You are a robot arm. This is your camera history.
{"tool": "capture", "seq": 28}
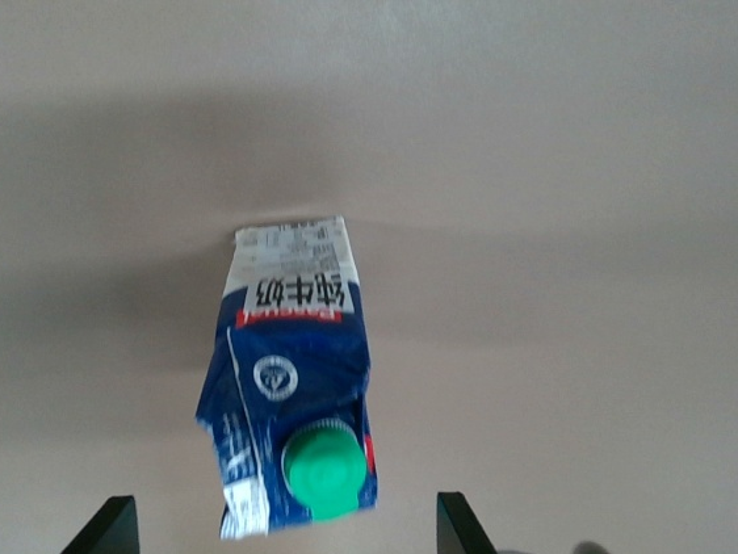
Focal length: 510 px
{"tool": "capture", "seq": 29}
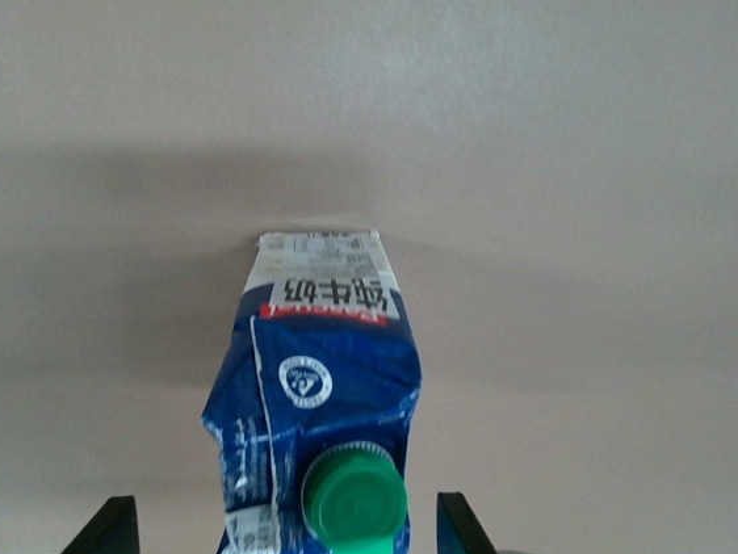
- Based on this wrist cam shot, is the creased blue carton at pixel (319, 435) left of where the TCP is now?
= no
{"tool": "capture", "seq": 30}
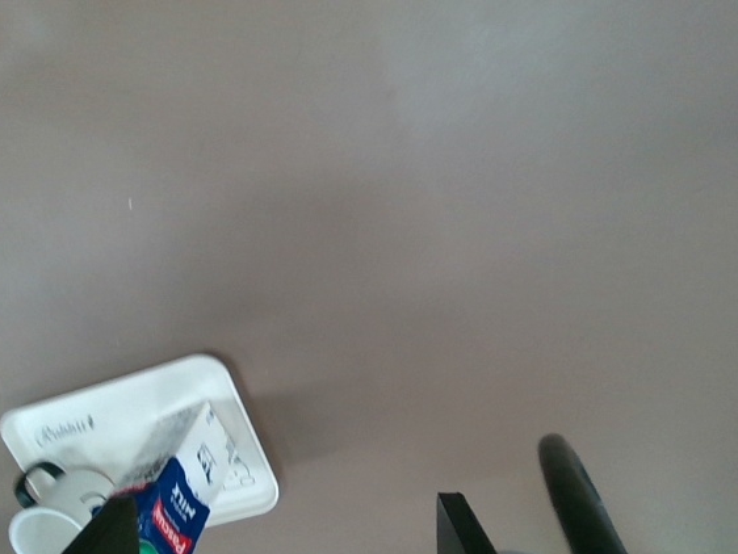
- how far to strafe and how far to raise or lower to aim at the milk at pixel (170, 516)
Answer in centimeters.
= 12 to the left / 15 down
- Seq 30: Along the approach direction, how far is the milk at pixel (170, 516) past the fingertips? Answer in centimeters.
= 28
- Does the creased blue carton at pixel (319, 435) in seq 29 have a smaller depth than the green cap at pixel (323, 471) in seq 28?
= yes
